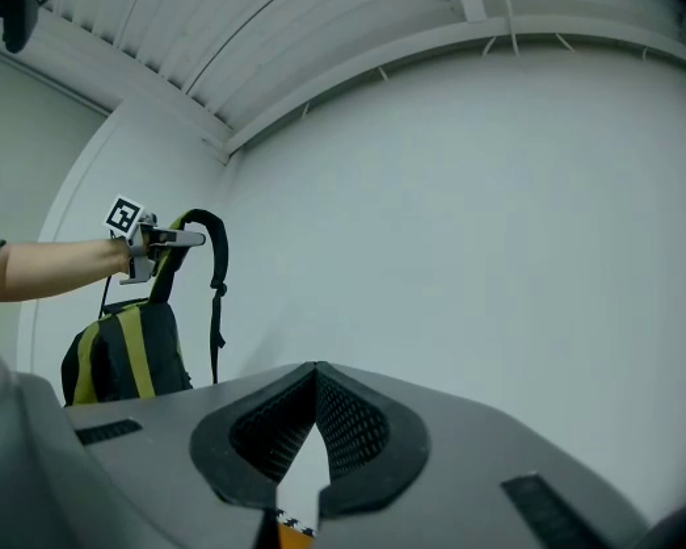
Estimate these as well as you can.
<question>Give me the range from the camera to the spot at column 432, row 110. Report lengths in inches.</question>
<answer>Approximately 24.3in</answer>
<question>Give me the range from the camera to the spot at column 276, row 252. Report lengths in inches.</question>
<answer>Approximately 30.3in</answer>
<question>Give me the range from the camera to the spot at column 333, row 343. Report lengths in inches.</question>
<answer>Approximately 21.4in</answer>
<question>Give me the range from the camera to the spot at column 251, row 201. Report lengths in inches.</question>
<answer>Approximately 39.6in</answer>
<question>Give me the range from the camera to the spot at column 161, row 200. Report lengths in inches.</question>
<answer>Approximately 35.4in</answer>
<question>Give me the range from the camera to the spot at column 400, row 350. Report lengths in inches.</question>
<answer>Approximately 18.2in</answer>
